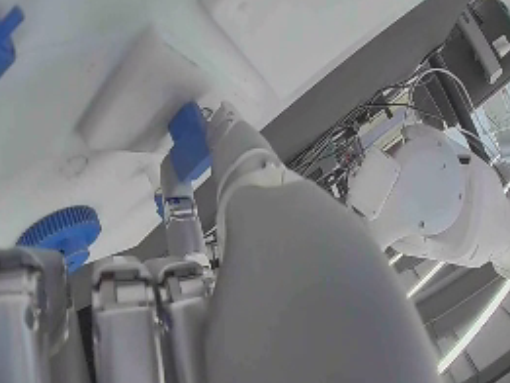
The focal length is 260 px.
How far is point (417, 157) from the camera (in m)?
0.193
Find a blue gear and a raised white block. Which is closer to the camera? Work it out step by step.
Blue gear: pixel (63, 235), depth ≈ 13.9 cm
Raised white block: pixel (147, 92), depth ≈ 9.8 cm
Depths: 9.8 < 13.9
Closer to the camera: raised white block
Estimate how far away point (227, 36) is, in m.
0.097
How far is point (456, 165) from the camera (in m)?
0.184
